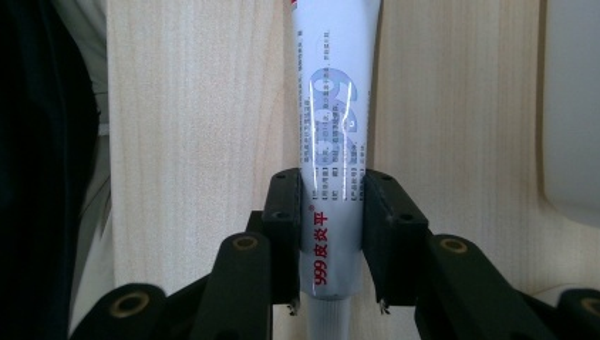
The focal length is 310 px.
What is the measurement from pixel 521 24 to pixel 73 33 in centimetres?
25.3

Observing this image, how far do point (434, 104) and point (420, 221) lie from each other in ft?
0.210

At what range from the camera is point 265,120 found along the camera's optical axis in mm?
117

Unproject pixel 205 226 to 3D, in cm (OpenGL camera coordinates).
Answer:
(-3.6, -2.2, -11.9)

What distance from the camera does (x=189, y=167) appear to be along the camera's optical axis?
0.118 metres

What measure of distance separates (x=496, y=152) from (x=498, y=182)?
1.1 centimetres

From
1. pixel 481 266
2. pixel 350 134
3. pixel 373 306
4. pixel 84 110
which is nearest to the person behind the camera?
pixel 481 266

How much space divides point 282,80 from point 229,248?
0.234 feet

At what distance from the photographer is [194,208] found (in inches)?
4.67

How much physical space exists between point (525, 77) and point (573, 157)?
3.5cm

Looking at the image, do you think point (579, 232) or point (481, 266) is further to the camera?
point (579, 232)

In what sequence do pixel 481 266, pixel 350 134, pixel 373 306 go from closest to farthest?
pixel 481 266 < pixel 350 134 < pixel 373 306

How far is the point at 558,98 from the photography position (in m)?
0.106

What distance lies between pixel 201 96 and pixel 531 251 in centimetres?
13.8

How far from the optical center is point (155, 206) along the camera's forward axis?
11.9 cm

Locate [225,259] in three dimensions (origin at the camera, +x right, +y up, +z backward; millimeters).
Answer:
(-15, -18, -63)

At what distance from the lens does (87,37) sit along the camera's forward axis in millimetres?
209

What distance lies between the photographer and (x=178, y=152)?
0.387 ft

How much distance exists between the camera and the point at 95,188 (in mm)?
207

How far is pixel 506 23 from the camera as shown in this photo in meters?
0.114

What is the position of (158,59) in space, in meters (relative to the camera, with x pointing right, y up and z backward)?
(-0.054, 0.042, -0.117)

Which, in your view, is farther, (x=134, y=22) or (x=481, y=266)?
(x=134, y=22)

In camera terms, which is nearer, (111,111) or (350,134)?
(350,134)
